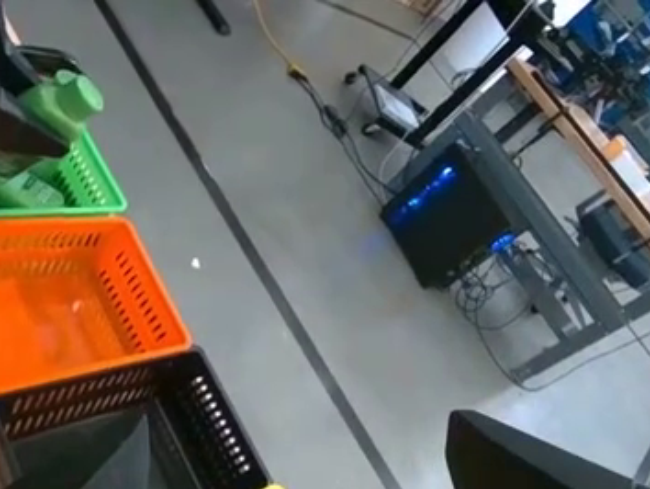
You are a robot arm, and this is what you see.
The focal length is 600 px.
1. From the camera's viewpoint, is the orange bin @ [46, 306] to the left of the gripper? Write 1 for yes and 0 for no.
1
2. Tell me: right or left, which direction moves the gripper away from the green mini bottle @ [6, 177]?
right
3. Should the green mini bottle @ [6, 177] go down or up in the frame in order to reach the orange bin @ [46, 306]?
down
